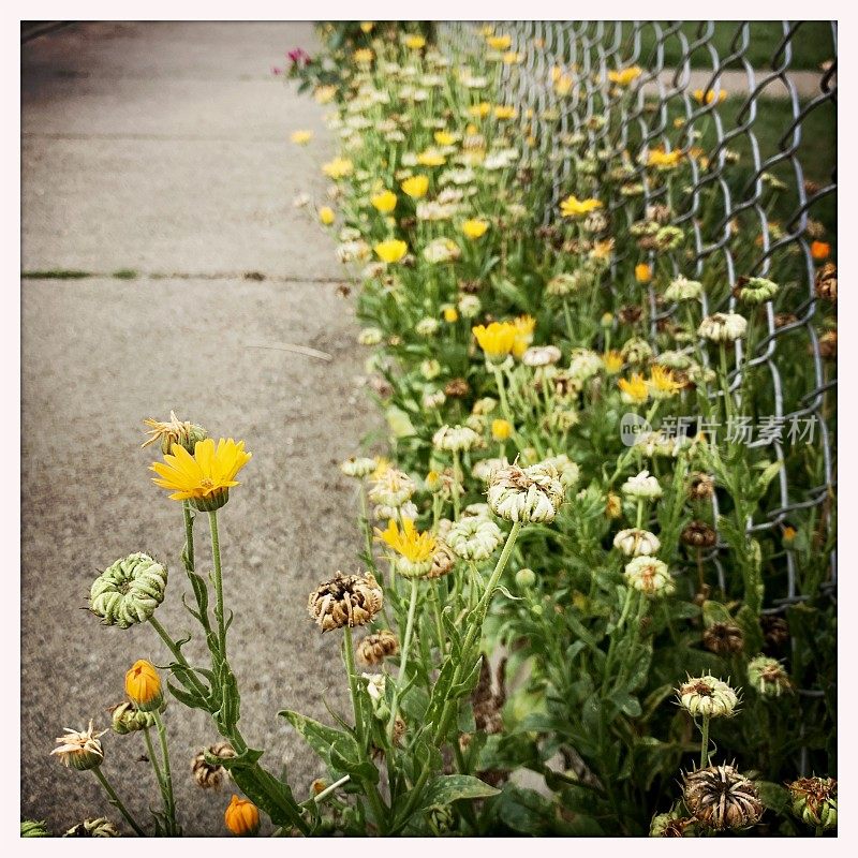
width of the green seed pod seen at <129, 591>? 3.7 cm
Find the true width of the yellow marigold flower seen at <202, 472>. 4.4 cm
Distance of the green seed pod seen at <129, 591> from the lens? 54.1 cm
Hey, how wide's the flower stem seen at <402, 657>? 0.3 cm
